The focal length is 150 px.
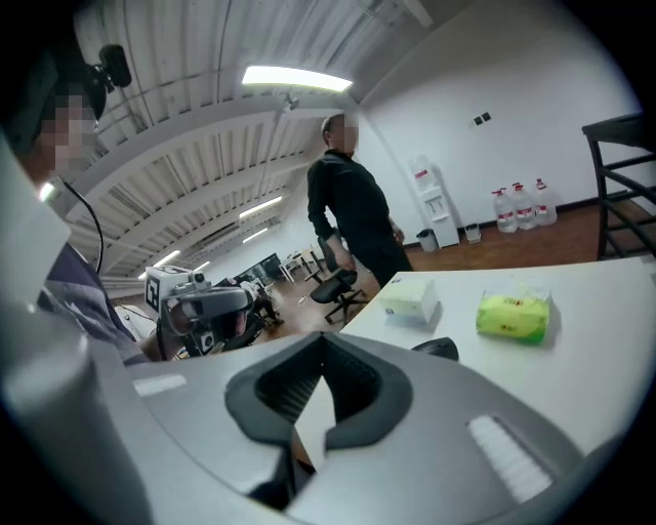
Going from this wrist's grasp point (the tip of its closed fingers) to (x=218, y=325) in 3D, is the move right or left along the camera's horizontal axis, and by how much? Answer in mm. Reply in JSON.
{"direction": "left", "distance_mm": 146}

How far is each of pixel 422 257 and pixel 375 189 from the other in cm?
172.2

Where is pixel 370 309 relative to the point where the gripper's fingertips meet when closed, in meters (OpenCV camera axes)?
(0.156, 0.126, 0.401)

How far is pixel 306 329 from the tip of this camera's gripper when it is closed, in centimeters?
215.0

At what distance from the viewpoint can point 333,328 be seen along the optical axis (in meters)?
1.749

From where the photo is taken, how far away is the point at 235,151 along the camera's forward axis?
2.114 metres

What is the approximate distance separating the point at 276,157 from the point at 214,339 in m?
3.843

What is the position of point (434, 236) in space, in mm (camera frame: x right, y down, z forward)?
(1549, -308, 1969)

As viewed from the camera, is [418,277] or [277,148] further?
[277,148]

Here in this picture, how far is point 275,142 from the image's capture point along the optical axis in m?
2.495

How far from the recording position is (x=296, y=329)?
2145mm

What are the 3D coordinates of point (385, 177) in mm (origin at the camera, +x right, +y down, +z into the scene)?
(937, -1275, 2223)

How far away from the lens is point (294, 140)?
2799 mm

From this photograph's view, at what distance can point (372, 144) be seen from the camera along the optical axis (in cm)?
205.5

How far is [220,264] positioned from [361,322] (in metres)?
4.995

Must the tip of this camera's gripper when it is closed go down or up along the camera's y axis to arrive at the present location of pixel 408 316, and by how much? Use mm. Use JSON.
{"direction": "down", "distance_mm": 96}

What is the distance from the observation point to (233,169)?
2547mm

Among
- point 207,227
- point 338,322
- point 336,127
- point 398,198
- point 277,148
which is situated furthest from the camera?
point 207,227

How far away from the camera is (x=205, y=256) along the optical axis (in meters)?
4.021

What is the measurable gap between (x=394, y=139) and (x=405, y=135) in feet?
0.618

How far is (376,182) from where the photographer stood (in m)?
2.374

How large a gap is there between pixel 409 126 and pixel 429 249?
5.970ft

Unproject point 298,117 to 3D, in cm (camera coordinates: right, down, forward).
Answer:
(-40.4, -198.8, 172.2)

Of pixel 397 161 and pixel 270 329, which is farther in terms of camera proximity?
pixel 270 329

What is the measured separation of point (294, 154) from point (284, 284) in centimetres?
361.4

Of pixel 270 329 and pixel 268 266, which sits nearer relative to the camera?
pixel 270 329

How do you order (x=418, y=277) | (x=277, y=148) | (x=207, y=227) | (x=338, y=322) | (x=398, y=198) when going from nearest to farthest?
(x=418, y=277) < (x=338, y=322) < (x=398, y=198) < (x=277, y=148) < (x=207, y=227)
